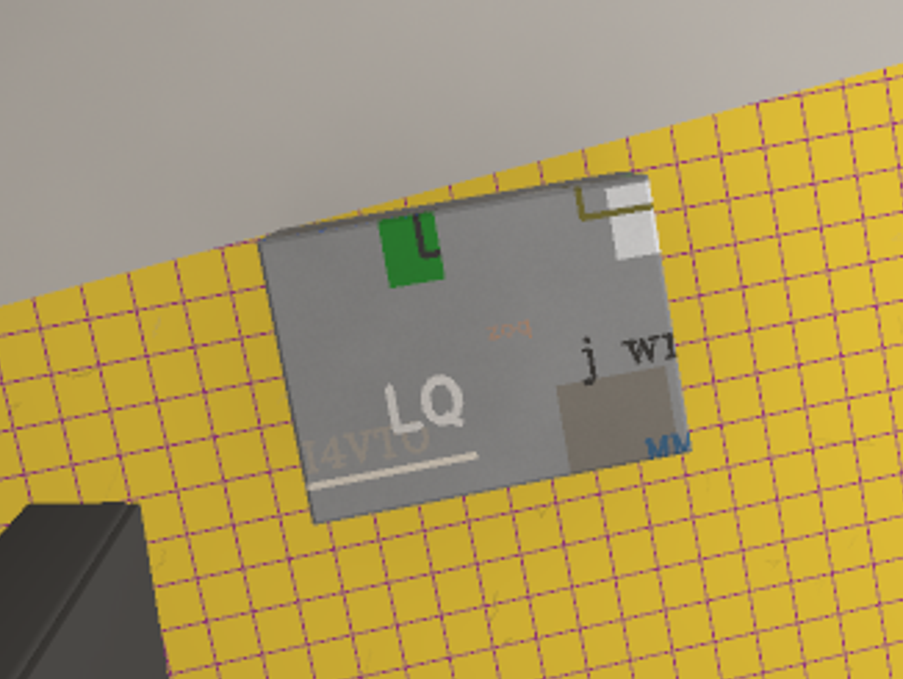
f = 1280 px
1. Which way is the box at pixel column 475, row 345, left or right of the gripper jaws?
left
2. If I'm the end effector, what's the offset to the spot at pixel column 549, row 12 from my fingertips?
left by 2.0 cm / up by 1.8 cm / forward by 17.6 cm
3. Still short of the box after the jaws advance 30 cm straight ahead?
no
